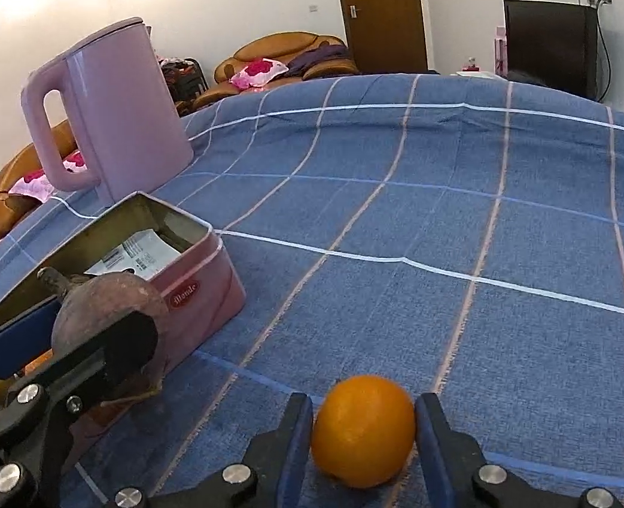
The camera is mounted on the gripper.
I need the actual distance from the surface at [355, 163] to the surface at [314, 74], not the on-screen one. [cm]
Roughly 307.9 cm in a straight line.
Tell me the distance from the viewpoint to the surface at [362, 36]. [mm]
The depth is 3665 mm.
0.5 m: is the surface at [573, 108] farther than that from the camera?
No.
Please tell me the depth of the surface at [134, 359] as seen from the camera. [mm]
Looks like 101 mm.
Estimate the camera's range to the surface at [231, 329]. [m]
Its depth is about 0.193 m.
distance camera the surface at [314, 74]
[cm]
299.3 cm.
